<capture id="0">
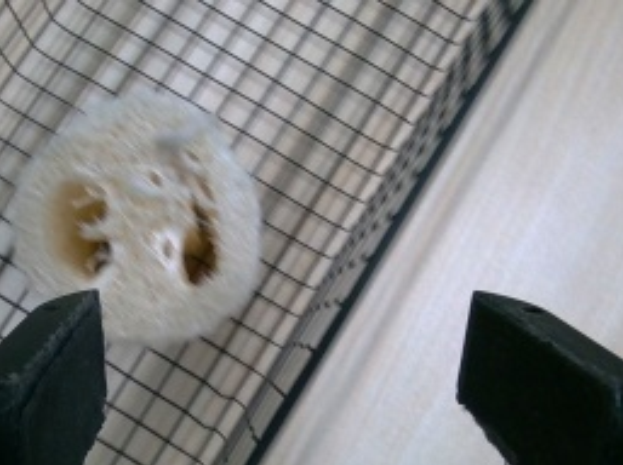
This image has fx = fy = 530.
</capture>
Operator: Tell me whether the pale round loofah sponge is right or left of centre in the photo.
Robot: Left.
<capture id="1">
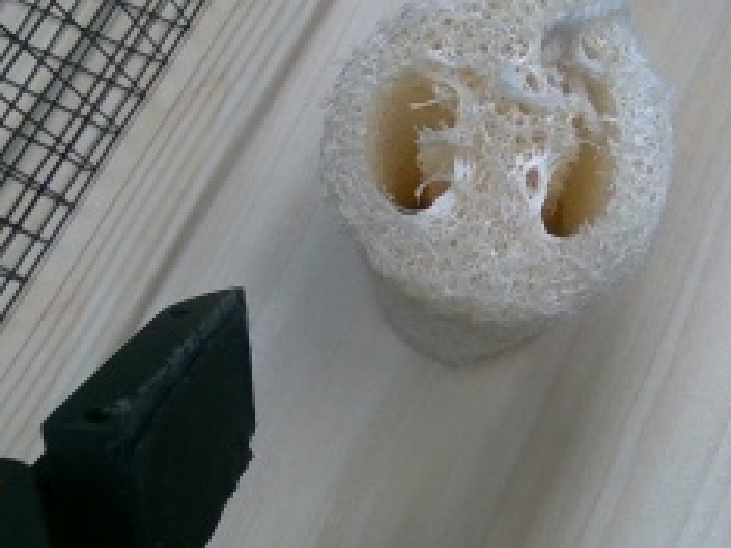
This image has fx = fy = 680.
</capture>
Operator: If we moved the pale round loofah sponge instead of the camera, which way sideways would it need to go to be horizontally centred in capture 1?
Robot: Left.
